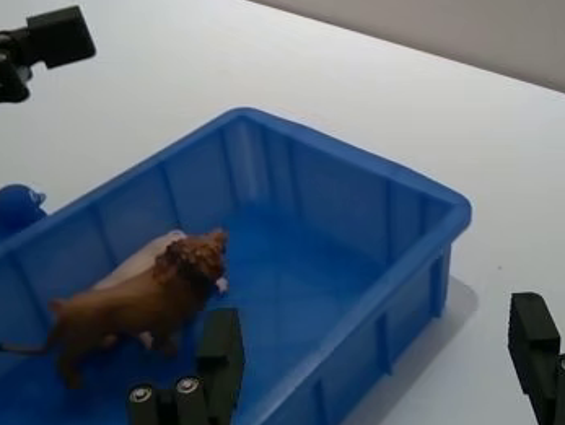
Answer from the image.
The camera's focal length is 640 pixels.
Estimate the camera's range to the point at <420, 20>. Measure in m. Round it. 0.60
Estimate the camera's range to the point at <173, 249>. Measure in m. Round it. 0.33
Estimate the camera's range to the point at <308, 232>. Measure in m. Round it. 0.42
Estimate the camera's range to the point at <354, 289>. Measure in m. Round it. 0.38
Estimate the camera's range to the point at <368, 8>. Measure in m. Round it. 0.63
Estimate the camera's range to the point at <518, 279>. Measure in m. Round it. 0.37
